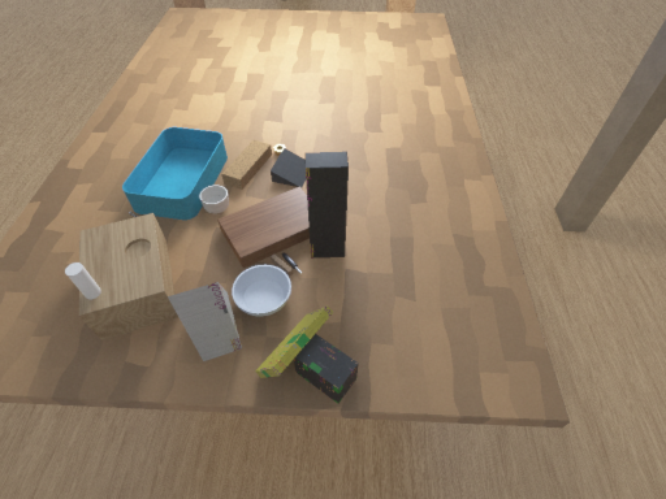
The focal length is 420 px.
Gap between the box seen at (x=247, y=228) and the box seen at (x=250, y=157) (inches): 3.3
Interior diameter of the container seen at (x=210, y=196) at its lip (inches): 2.0
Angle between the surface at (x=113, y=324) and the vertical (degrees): 0
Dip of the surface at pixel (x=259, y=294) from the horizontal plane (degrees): 0
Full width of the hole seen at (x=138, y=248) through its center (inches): 1.6
